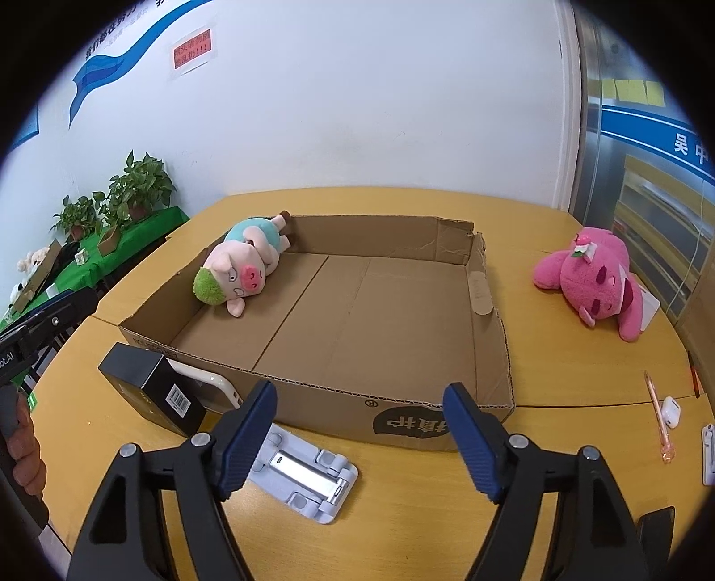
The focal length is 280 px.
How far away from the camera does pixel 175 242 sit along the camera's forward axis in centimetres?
66.4

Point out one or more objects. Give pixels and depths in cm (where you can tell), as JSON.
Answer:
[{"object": "shallow open cardboard box", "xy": [487, 349], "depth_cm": 25.8}, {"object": "white power bank", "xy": [215, 387], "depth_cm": 22.2}, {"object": "pink plush", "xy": [599, 279]}, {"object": "white earbud case", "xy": [670, 411]}, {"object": "black box", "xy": [152, 387], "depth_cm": 18.9}, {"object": "white folding phone stand", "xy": [304, 474], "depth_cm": 19.7}]

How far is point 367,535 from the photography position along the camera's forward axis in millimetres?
168

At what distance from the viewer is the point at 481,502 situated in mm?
178

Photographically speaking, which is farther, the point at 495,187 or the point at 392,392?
the point at 495,187

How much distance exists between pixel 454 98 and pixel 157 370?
93.5 cm

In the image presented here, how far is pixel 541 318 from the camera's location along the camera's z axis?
1.134 ft

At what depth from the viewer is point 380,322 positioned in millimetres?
353

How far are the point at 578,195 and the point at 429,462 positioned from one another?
976 millimetres

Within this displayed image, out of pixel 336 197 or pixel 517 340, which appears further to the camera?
pixel 336 197

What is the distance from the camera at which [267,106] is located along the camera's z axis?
72.4 centimetres

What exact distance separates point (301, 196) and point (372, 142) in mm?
294

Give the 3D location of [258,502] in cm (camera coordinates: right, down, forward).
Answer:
(-9.2, 17.3, 19.1)

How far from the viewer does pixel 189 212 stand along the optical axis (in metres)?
1.08

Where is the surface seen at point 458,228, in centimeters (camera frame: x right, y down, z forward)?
(15.9, -13.0, 41.4)

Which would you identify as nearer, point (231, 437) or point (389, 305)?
point (231, 437)

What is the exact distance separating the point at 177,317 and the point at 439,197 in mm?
747

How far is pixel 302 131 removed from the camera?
2.558ft
